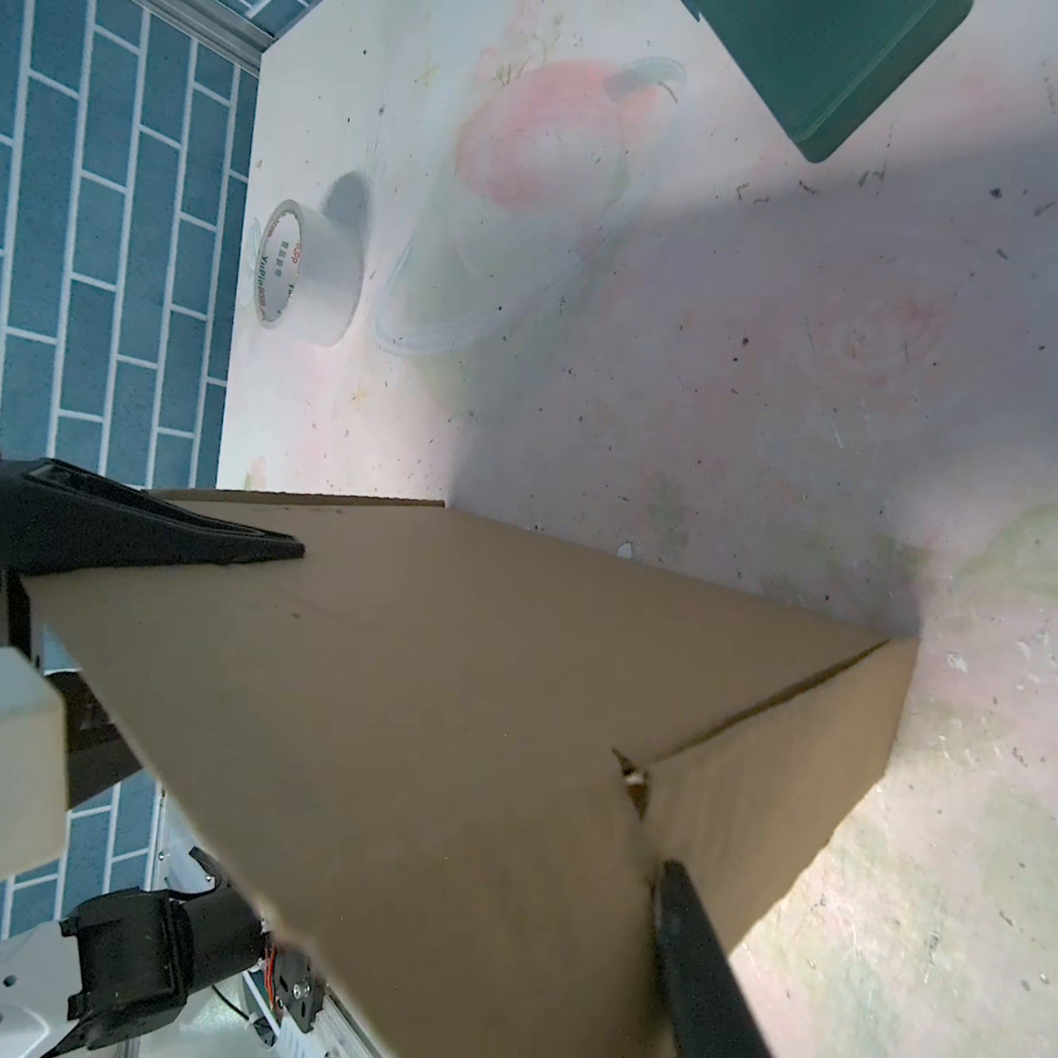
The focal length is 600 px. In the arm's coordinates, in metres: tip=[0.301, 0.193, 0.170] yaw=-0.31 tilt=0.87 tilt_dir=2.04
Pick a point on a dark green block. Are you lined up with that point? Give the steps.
Dark green block: at (825, 56)
Spot straight below the gripper: (595, 895)
Gap right in the picture ≈ 0.003 m
Gap up in the picture ≈ 0.234 m
Picture right, in the arm's axes = (cos(yaw), sin(yaw)) = (cos(-0.31), sin(-0.31)) = (0.952, -0.305)
Picture up, in the arm's axes = (-sin(yaw), cos(yaw)) = (0.305, 0.952)
Move = gap right * picture right + gap up * picture up = 0.003 * (0.952, -0.305) + 0.234 * (0.305, 0.952) = (0.074, 0.222) m
Goal = tip + move = (0.301, 0.193) + (0.074, 0.222) = (0.375, 0.415) m
Length of the move = sqrt(0.074^2 + 0.222^2) = 0.234 m
Lined up (within 0.02 m)? 0.234 >= 0.02, so no
